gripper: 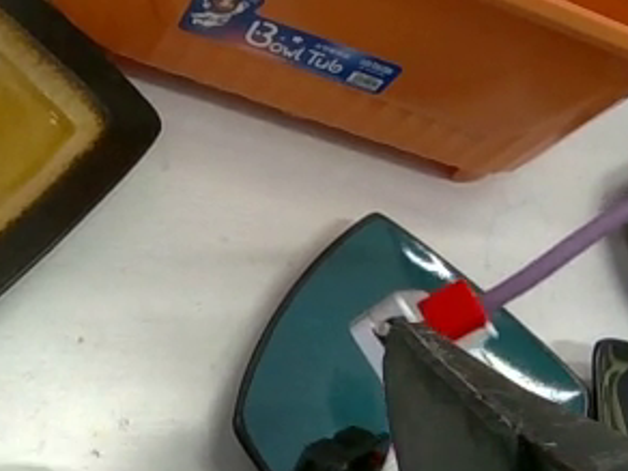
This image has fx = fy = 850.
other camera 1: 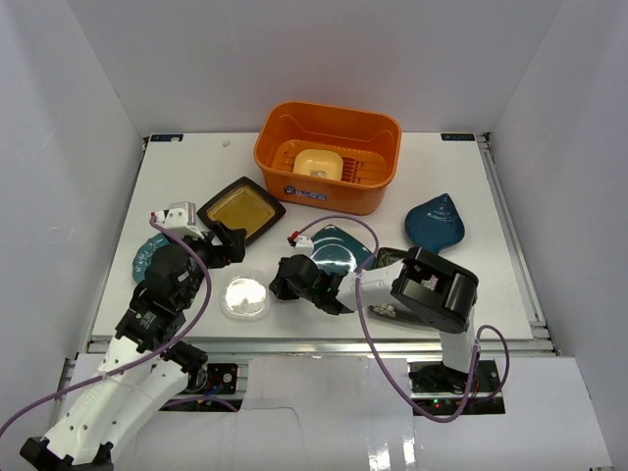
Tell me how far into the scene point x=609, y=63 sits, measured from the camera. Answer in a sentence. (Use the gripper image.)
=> Along the camera's viewing axis, point x=609, y=63 is 17.7 inches out.
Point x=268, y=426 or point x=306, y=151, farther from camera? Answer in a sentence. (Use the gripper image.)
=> Checking point x=268, y=426 against point x=306, y=151, the farther from the camera turns out to be point x=306, y=151.
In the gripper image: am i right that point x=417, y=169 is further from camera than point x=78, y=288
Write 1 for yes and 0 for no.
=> 1
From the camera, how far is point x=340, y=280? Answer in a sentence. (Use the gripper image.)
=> The camera is separated from point x=340, y=280 by 18.4 inches.
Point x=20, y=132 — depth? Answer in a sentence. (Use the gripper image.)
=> The distance between the lens and point x=20, y=132 is 16.6 inches.
